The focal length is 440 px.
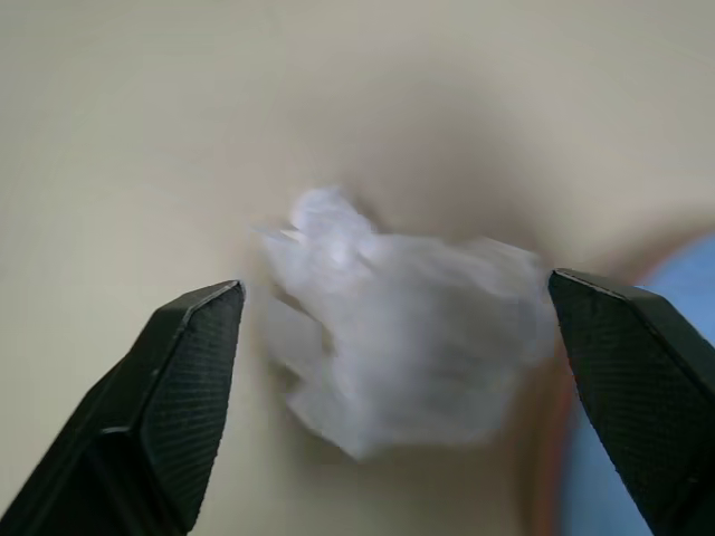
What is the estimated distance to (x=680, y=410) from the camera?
0.199ft

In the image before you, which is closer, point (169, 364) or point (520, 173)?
point (169, 364)

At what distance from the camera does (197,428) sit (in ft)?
0.232

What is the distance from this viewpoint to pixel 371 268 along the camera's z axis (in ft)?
0.429

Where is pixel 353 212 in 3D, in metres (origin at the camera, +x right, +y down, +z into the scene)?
(0.001, -0.017, 0.139)

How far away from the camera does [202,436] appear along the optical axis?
0.073 m

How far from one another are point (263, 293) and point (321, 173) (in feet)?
0.144

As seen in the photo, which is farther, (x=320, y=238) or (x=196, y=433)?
(x=320, y=238)

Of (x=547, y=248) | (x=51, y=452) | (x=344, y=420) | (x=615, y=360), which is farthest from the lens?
(x=547, y=248)

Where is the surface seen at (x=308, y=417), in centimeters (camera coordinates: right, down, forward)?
(-1.1, 3.9, 11.3)

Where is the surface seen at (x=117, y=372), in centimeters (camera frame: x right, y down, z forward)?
(-3.3, 1.5, 6.2)

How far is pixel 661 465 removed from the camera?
6.4 cm

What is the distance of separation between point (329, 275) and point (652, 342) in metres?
0.082

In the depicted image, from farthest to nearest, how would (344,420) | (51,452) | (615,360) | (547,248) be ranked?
(547,248)
(344,420)
(615,360)
(51,452)

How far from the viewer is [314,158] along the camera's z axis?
0.471 ft

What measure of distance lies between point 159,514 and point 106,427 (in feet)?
0.057

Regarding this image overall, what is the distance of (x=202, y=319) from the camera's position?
0.250ft

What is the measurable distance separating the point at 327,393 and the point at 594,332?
6.6 centimetres

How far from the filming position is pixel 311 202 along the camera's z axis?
13.8cm

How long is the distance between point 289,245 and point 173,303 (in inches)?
2.25

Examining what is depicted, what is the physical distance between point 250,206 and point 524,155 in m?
0.104

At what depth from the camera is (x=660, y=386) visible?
0.211 ft

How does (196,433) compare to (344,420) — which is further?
(344,420)
